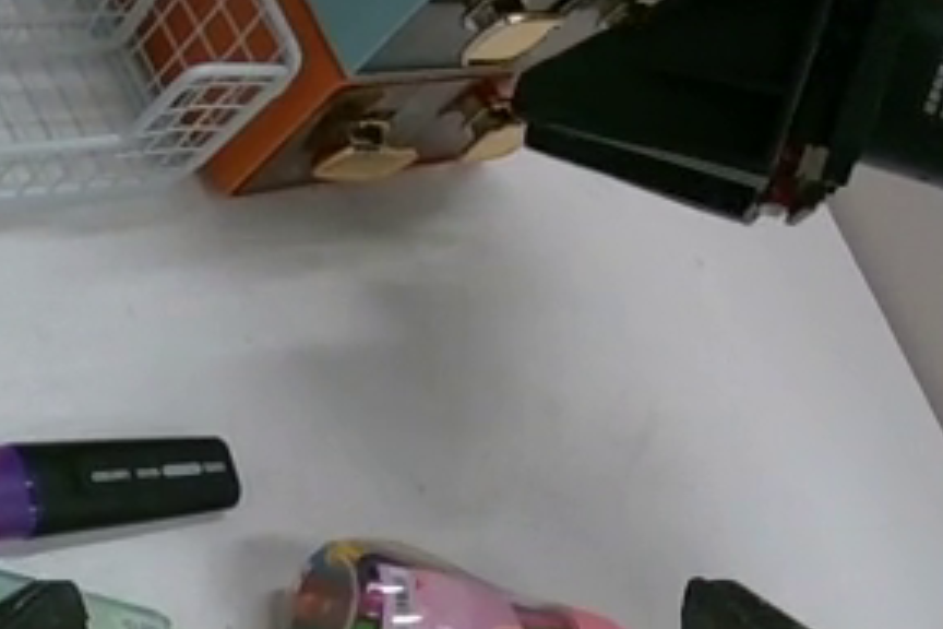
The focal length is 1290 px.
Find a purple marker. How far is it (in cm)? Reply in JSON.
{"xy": [11, 489], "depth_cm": 34.3}
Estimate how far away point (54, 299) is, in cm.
39.8
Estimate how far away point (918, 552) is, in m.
0.699
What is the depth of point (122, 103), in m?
0.449
